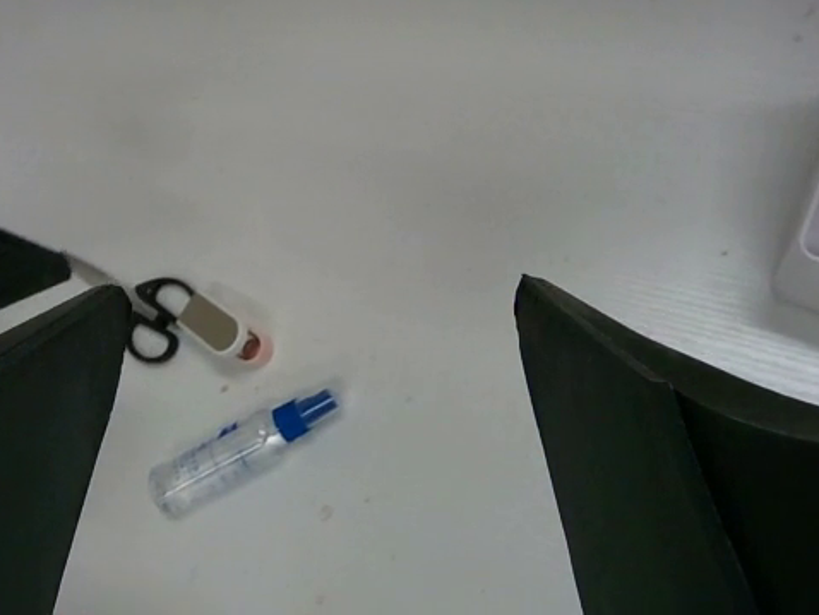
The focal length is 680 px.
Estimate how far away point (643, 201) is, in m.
0.41
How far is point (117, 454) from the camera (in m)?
0.47
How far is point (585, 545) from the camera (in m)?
0.11
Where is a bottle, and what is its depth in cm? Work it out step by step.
Position in the image: (247, 447)
Edges: (153, 499), (334, 399)
Size in pixels = √((334 - 153)² + (499 - 399)²) = 207 px
Real size ≈ 13.1 cm
Depth = focal length × real size / size in pixels = 680 × 13.1 / 207 = 43.0 cm
